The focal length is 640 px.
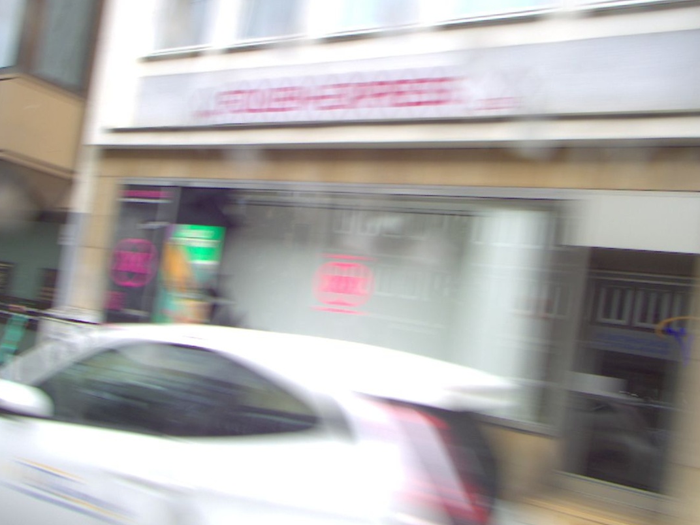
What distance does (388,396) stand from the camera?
2.28m

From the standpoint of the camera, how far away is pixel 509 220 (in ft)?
20.0

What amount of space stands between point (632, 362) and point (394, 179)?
4.23 metres

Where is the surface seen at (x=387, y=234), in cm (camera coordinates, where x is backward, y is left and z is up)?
(-694, -39, 27)

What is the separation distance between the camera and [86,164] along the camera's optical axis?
8819mm

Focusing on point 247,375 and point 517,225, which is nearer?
point 247,375

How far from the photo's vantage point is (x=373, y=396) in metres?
2.24

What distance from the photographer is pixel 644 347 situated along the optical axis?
27.7 ft

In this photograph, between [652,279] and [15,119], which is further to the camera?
[15,119]

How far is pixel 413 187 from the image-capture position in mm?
6441

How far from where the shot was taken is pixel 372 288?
7247mm

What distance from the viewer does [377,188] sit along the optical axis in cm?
669

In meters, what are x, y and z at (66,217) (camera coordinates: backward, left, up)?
(-9.11, 4.07, 0.62)

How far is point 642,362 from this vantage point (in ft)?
27.6

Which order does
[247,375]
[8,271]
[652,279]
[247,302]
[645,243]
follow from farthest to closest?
[8,271], [247,302], [652,279], [645,243], [247,375]

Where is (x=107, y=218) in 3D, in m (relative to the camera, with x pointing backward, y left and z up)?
(-8.41, 3.21, 0.56)

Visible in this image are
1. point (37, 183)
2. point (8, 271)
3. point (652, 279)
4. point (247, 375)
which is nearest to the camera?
point (247, 375)

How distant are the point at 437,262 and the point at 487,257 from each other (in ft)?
2.93

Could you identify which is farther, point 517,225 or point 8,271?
point 8,271

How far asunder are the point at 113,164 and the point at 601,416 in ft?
23.6

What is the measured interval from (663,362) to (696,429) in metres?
2.64

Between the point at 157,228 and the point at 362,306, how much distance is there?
2.78 m

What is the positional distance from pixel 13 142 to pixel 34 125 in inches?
15.4
